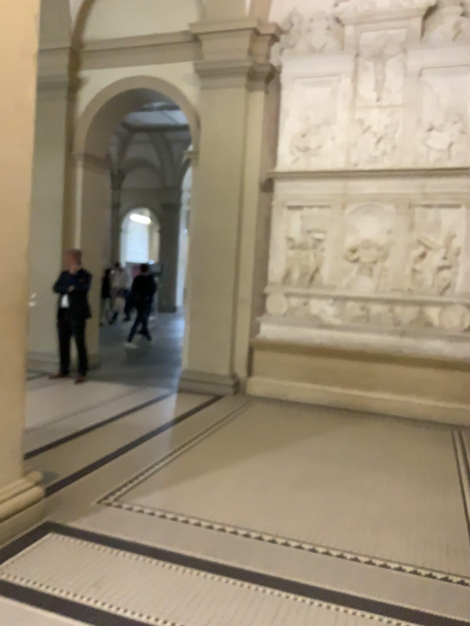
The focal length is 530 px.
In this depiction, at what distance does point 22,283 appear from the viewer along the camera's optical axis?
3113 millimetres

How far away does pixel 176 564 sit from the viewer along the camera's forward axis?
2799 mm

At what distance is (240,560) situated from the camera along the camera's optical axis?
2.88 metres

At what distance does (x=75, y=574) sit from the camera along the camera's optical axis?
2.66 meters

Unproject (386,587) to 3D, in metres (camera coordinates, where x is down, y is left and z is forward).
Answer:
(1.41, -0.77, 2.70)

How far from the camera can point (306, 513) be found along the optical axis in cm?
348

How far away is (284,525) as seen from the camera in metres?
3.30

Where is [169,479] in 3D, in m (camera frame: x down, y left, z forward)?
(1.25, 0.50, 3.94)

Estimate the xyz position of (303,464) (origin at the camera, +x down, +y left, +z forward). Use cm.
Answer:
(126, -56, 436)

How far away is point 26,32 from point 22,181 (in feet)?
2.72

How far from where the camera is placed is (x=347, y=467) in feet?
14.3

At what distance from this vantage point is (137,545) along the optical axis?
116 inches

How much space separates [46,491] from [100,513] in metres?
0.43

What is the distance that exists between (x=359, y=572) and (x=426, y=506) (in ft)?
3.66

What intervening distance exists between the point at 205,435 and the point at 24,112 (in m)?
3.18

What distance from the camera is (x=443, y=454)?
4.83 m
